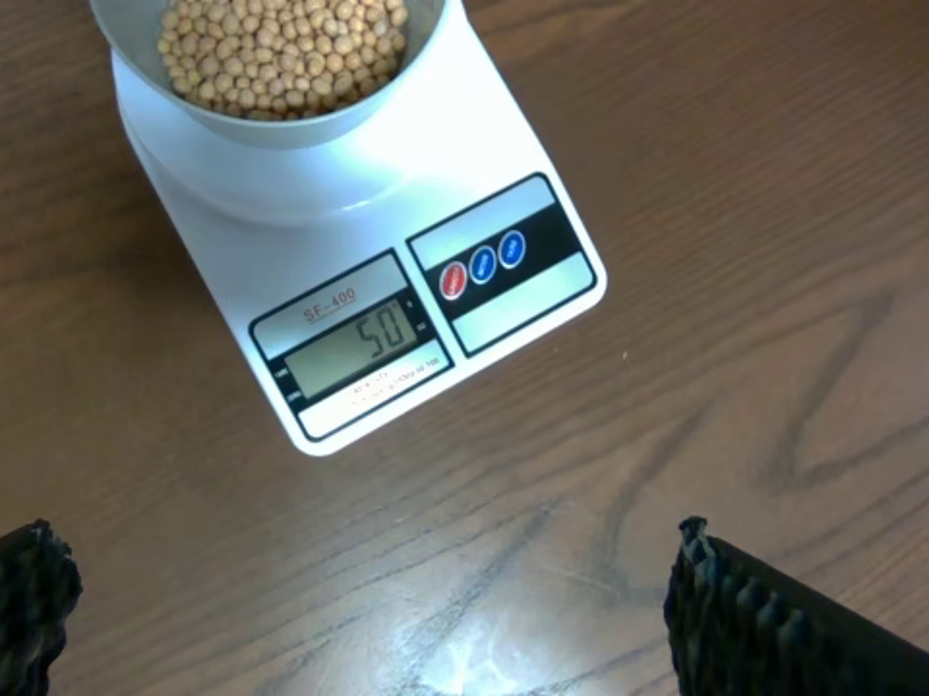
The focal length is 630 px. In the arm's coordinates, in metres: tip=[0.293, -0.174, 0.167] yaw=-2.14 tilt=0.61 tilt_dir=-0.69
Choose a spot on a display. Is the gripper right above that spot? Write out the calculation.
Display: at (378, 335)
Going straight down, the gripper lands at: (339, 489)
Gap right in the image ≈ 0.014 m
Gap up in the image ≈ 0.063 m
Image right, in the arm's axes = (cos(yaw), sin(yaw)) = (cos(-2.14), sin(-2.14)) = (-0.539, -0.842)
Image up, in the arm's axes = (-sin(yaw), cos(yaw)) = (0.842, -0.539)
Move = gap right × image right + gap up × image up = 0.014 × (-0.539, -0.842) + 0.063 × (0.842, -0.539) = (0.045, -0.046) m
Target = tip + move = (0.293, -0.174) + (0.045, -0.046) = (0.338, -0.220) m
Distance to move = √(0.045² + (-0.046)²) = 0.064 m
Lined up (within 0.02 m)? 0.064 ≥ 0.02, so no
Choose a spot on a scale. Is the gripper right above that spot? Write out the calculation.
Scale: at (386, 238)
Going straight down, the gripper lands at: (339, 489)
Gap right in the image ≈ 0.017 m
Gap up in the image ≈ 0.102 m
Image right, in the arm's axes = (cos(yaw), sin(yaw)) = (cos(-2.14), sin(-2.14)) = (-0.539, -0.842)
Image up, in the arm's axes = (-sin(yaw), cos(yaw)) = (0.842, -0.539)
Move = gap right × image right + gap up × image up = 0.017 × (-0.539, -0.842) + 0.102 × (0.842, -0.539) = (0.077, -0.069) m
Target = tip + move = (0.293, -0.174) + (0.077, -0.069) = (0.370, -0.243) m
Distance to move = √(0.077² + (-0.069)²) = 0.103 m
Lined up (within 0.02 m)? 0.103 ≥ 0.02, so no
